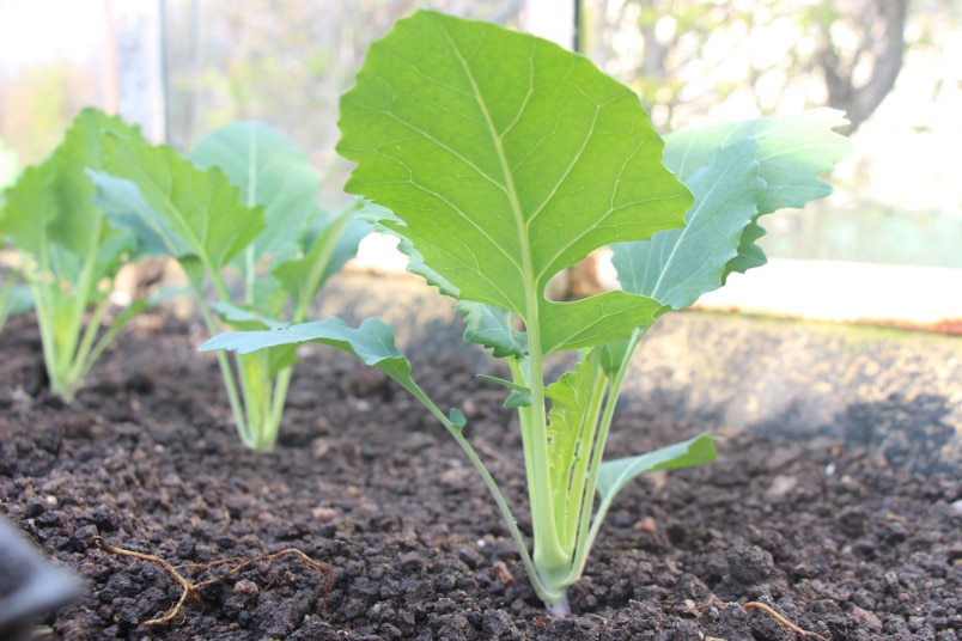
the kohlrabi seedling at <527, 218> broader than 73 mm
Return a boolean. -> true
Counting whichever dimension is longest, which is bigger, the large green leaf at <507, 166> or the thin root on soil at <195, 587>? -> For the large green leaf at <507, 166> versus the thin root on soil at <195, 587>, the larger object is the large green leaf.
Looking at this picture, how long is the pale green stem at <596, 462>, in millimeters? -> Measured along its longest side, the pale green stem at <596, 462> is about 90 mm.
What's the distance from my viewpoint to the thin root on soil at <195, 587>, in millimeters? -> From the lens, the thin root on soil at <195, 587> is about 318 mm away.
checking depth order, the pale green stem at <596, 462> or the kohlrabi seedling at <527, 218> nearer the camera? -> Comparing the pale green stem at <596, 462> with the kohlrabi seedling at <527, 218>, the nearer to the camera is the kohlrabi seedling.
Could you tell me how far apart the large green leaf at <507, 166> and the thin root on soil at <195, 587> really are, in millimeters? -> The direct distance between the large green leaf at <507, 166> and the thin root on soil at <195, 587> works out to 165 mm.
